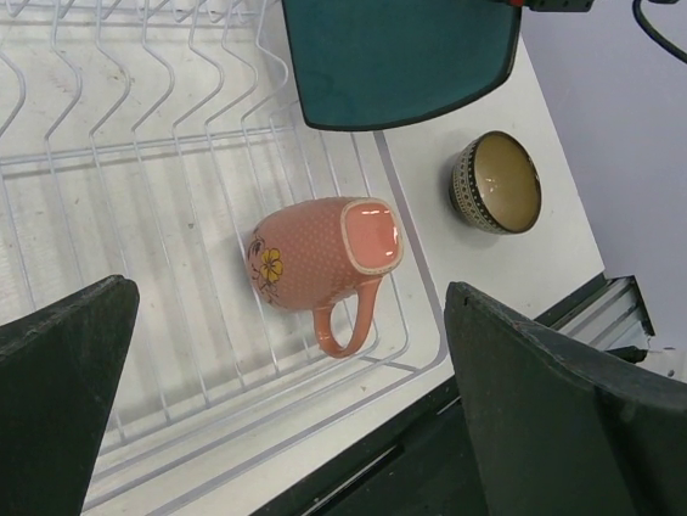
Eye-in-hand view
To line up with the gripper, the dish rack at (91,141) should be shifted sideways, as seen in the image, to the right.
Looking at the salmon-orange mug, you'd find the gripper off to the left in this shot.
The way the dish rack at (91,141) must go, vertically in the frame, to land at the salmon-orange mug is down.
